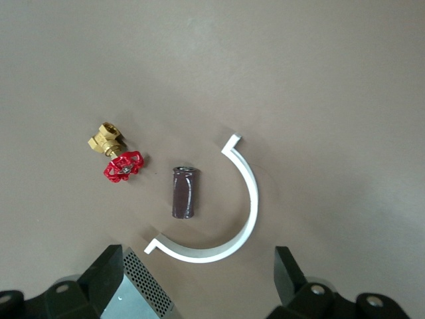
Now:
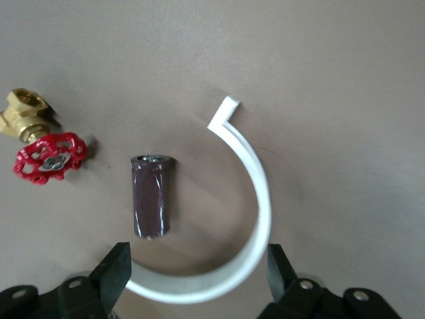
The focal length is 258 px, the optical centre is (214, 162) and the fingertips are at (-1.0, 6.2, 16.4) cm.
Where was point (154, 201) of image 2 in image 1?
[186, 196]
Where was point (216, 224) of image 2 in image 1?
[223, 213]
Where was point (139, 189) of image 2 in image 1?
[177, 187]
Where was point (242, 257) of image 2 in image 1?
[239, 236]
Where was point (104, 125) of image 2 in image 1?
[155, 146]
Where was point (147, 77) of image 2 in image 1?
[184, 118]
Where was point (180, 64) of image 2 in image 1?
[205, 112]
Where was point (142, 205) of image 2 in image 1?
[178, 198]
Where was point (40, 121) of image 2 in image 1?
[116, 143]
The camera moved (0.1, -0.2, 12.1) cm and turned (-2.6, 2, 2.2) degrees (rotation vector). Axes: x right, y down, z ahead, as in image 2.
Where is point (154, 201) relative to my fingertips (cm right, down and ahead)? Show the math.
Match in image 1: (186, 196)
Lens distortion: small
With the camera's turn undone = (186, 196) rotated by (2.6, -2, -2.2) degrees = (178, 185)
Disparity in x = 178 − 154 = 24 px
Pixels from centre = 178 − 214 = -36 px
Depth = (focal length × move right − pixels from centre × move ahead) / disparity = (258 × 0.1 − (-36) × 12.1) / 24 = (25.8 − (-435.6)) / 24 = 461.4 / 24 = 19.2 cm
Right of the camera = (x − centre x) × depth / focal length = (154 − 214) × 19.2 / 258 = -4.5 cm
Down from the camera = (y − centre y) × depth / focal length = (201 − 162) × 19.2 / 258 = 2.9 cm
Offset = (right, down, depth) − fingertips = (-4.5, 2.9, 19.2) − (-1.0, 6.2, 16.4) = (-3.5, -3.3, 2.8) cm
Would closing now pinch that exact spot? no
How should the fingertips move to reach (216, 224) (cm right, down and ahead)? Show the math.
Match in image 1: (223, 213)
Lens distortion: small
With the camera's turn undone = (223, 213) rotated by (2.6, -2, -2.2) degrees = (216, 201)
Disparity in y = 201 − 224 = -23 px
Pixels from centre = 201 − 162 = 39 px
Depth = (focal length × move down − pixels from centre × move ahead) / disparity = (258 × (-0.2) − 39 × 12.1) / (-23) = (-51.6 − 471.9) / (-23) = -523.5 / (-23) = 22.8 cm
Right of the camera = (x − centre x) × depth / focal length = (216 − 214) × 22.8 / 258 = 0.2 cm
Down from the camera = (y − centre y) × depth / focal length = (224 − 162) × 22.8 / 258 = 5.5 cm
Offset = (right, down, depth) − fingertips = (0.2, 5.5, 22.8) − (-1.0, 6.2, 16.4) = (1.2, -0.7, 6.4) cm
Would closing now pinch that exact spot? no
